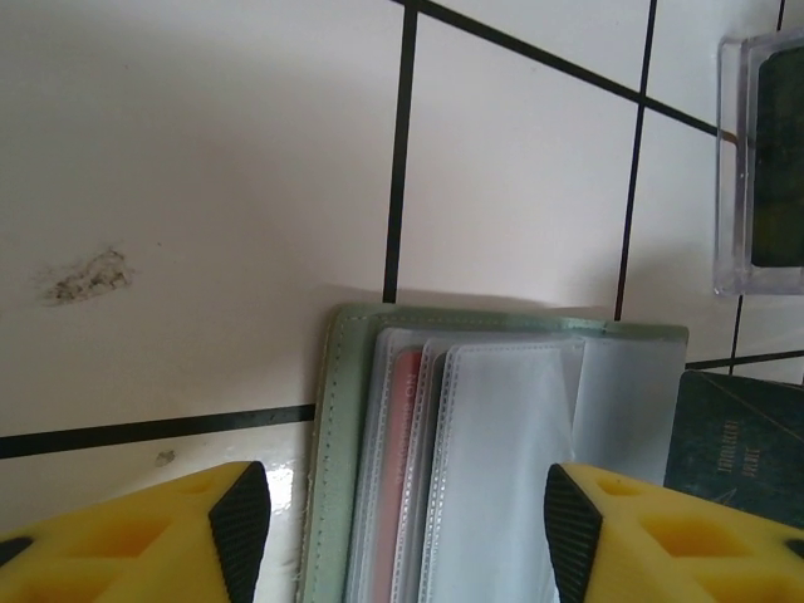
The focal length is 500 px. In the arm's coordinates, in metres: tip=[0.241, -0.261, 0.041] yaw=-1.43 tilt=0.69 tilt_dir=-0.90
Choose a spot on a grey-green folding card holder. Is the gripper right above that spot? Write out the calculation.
Grey-green folding card holder: pixel (356, 325)
Where the gripper would land: (330, 433)
Gap right in the image ≈ 0.008 m
Gap up in the image ≈ 0.025 m
Image right, in the arm's axes = (cos(yaw), sin(yaw)) = (cos(-1.43), sin(-1.43)) = (0.140, -0.990)
Image up, in the arm's axes = (-sin(yaw), cos(yaw)) = (0.990, 0.140)
Move = gap right × image right + gap up × image up = 0.008 × (0.140, -0.990) + 0.025 × (0.990, 0.140) = (0.026, -0.004) m
Goal = tip + move = (0.241, -0.261) + (0.026, -0.004) = (0.267, -0.265) m
Distance to move = √(0.026² + (-0.004)²) = 0.026 m
Lined up (within 0.02 m)? 0.026 ≥ 0.02, so no
